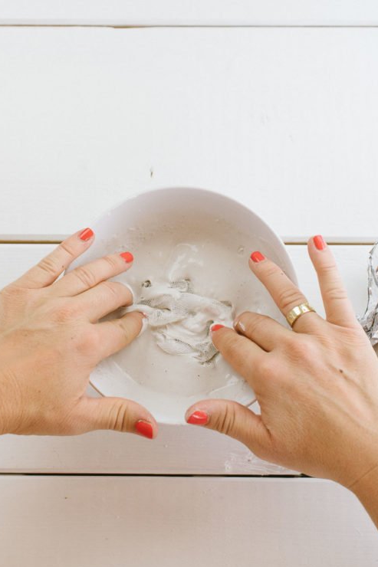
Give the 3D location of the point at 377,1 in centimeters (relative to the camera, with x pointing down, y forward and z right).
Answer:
(-34, 73, 23)

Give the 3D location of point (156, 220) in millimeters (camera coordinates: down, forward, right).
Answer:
(-62, 599, -32)

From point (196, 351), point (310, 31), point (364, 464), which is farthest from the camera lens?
point (310, 31)

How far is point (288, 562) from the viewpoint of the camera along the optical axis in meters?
0.64

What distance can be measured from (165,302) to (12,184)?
0.24 meters

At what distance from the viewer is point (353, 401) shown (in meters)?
0.51

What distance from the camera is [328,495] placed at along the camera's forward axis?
648mm

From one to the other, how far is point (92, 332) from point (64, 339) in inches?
1.0

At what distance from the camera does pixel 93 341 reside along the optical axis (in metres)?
0.53

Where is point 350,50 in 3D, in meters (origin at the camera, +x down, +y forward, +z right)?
(-0.28, 0.72, 0.19)

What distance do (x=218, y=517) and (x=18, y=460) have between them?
0.22m

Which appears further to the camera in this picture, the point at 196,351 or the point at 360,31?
the point at 360,31

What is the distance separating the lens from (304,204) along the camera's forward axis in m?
0.69

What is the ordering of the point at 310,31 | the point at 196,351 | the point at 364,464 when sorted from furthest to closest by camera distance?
the point at 310,31 > the point at 196,351 > the point at 364,464

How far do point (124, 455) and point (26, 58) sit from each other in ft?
1.53

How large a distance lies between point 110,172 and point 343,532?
0.45m

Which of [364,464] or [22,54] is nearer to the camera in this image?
[364,464]

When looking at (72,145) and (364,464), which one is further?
(72,145)

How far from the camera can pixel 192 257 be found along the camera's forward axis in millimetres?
632

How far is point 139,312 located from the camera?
61 cm

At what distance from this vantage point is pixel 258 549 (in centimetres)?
64

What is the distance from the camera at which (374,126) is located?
0.71 meters

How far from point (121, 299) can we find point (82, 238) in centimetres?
7
